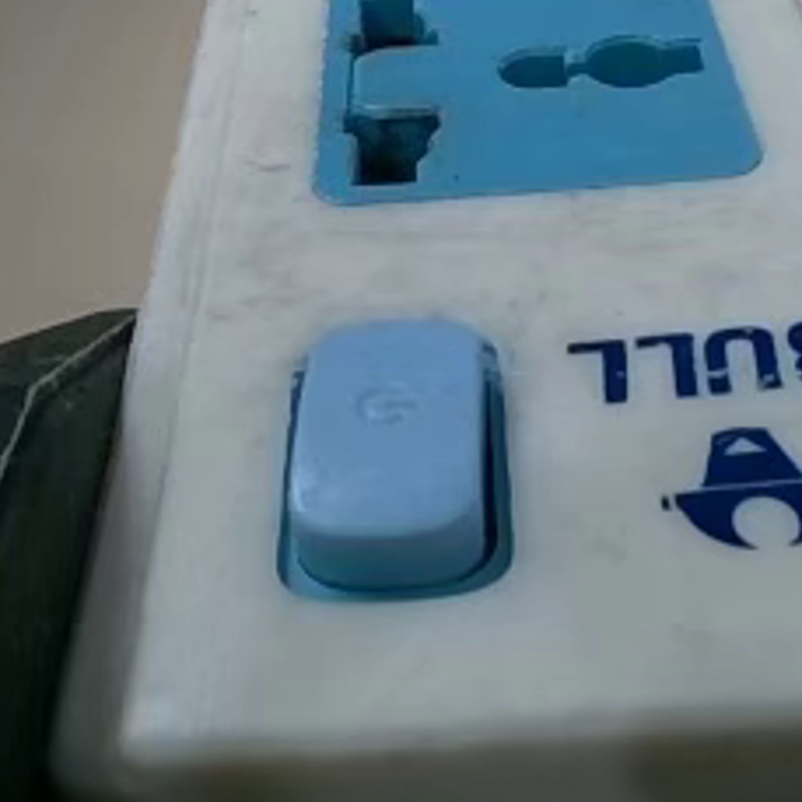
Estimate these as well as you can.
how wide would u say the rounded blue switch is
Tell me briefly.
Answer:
Roughly 1.1cm.
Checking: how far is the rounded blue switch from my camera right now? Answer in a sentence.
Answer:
It's roughly 7.3cm from the lens.
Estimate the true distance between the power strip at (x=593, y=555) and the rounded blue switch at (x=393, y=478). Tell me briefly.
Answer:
Around 1.1cm.
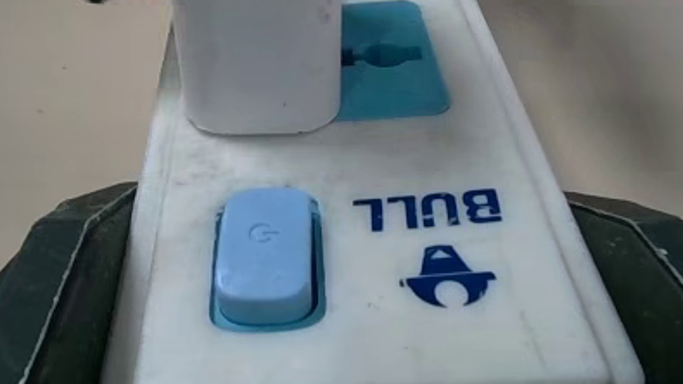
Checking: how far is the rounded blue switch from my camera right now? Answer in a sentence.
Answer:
It's roughly 7.2cm from the lens.
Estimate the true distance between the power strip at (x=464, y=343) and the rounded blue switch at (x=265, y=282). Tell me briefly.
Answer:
Around 2.1cm.
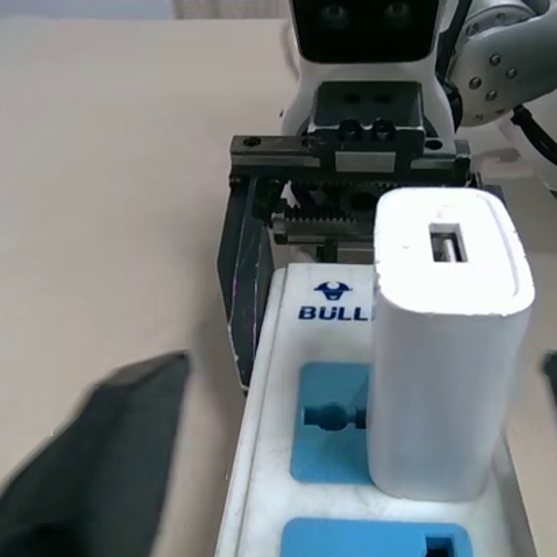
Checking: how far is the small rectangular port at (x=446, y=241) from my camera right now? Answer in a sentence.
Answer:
It's roughly 10.5cm from the lens.
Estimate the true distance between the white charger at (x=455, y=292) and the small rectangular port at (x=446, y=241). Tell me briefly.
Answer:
Around 2.0cm.
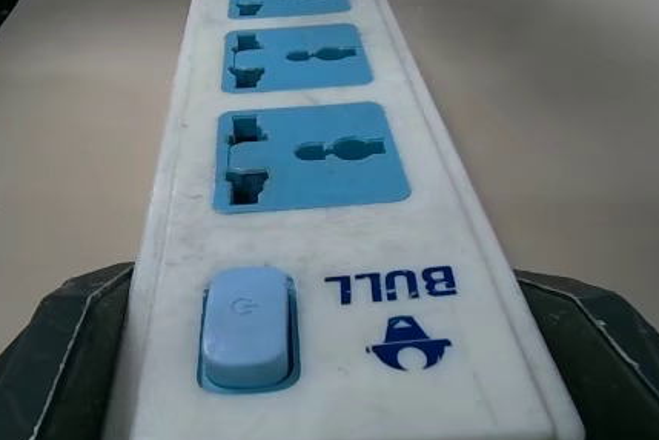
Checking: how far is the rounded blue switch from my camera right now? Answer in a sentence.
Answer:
It's roughly 7.0cm from the lens.
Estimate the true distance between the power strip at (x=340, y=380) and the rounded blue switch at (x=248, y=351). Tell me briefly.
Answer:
Around 1.1cm.
